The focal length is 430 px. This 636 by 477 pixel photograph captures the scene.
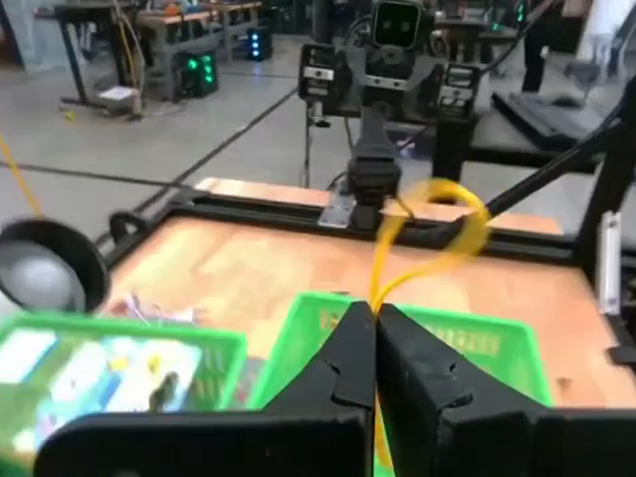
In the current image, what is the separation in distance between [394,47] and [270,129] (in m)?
3.641

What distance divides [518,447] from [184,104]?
16.369 feet

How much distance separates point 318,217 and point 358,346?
72.4cm

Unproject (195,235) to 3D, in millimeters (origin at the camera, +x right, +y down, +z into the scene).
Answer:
(-215, -6, 764)

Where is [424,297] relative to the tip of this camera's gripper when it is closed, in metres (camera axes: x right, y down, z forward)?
(0.141, 0.066, 0.511)

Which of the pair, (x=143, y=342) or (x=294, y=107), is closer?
(x=143, y=342)

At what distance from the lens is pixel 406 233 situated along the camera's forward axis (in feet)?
2.418

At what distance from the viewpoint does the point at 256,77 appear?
5.613m

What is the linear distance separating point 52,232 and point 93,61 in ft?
17.491

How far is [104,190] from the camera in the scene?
2864 mm

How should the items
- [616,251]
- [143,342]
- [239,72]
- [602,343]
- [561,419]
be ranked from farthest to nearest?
[239,72] > [616,251] > [602,343] > [143,342] > [561,419]

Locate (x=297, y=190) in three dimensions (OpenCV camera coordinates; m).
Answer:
(-0.043, -0.102, 0.916)

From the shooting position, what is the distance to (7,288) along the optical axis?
1.262 ft

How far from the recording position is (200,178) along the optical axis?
304.4 cm

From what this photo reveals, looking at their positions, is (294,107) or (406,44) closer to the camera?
(406,44)

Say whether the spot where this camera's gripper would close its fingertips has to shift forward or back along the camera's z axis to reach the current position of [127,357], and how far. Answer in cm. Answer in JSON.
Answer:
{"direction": "forward", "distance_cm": 13.4}

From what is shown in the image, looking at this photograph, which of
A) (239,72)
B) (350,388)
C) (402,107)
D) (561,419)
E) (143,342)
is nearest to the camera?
(561,419)

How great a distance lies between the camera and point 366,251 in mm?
724

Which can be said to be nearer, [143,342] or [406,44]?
[143,342]

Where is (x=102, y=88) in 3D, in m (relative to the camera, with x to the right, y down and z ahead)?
(-2.233, -1.561, 4.522)

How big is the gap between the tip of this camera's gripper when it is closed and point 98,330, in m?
0.213

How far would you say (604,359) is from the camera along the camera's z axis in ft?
1.691

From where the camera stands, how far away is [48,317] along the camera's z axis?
268 mm

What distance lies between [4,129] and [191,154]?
1.818 m

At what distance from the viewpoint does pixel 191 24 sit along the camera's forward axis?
505.1cm

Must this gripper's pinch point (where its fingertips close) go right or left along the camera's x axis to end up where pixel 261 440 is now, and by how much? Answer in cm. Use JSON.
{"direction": "left", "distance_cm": 1.9}

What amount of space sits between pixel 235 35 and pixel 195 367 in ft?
21.389
